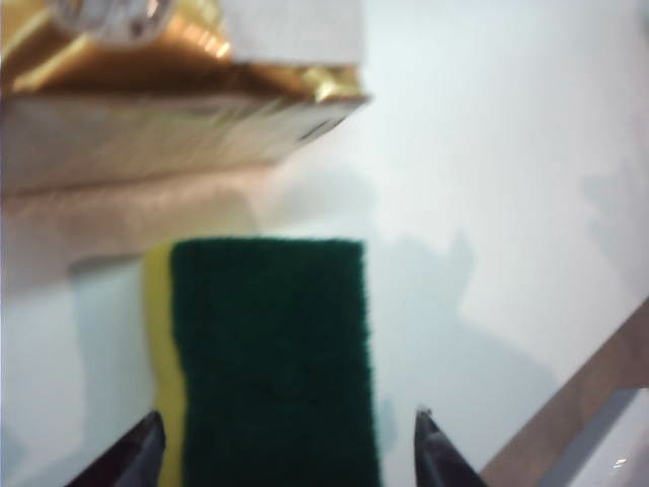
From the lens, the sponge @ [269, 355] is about 5.5 inches away.
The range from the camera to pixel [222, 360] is 5.3 inches.
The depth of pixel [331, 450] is 5.7 inches.
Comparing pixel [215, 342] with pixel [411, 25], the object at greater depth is pixel [411, 25].
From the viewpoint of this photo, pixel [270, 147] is 6.2 inches away.
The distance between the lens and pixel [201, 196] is 6.2 inches.
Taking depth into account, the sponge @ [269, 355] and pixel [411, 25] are 7.7 inches apart.
